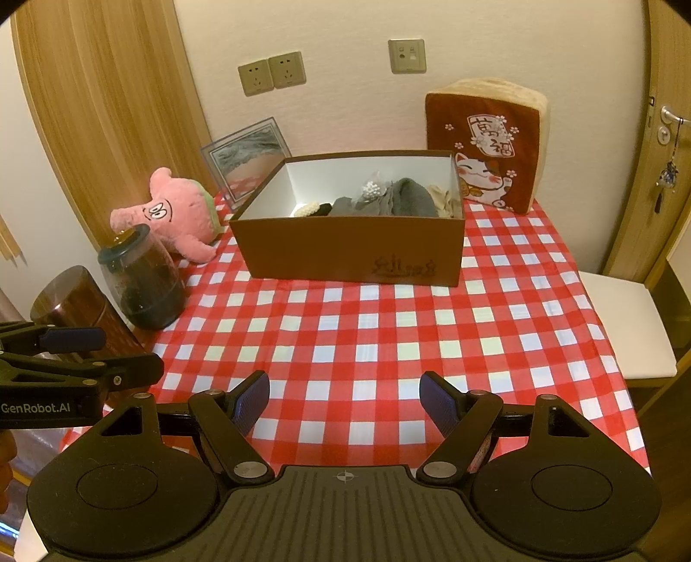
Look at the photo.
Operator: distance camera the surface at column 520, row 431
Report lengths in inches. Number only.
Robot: 3.2
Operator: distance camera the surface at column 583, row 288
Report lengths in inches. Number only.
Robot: 15.8
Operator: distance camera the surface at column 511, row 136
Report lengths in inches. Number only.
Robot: 18.1
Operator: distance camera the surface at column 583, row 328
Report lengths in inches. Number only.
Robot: 13.9
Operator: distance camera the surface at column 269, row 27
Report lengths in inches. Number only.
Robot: 21.9
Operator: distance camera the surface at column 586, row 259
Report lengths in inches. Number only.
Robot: 35.7
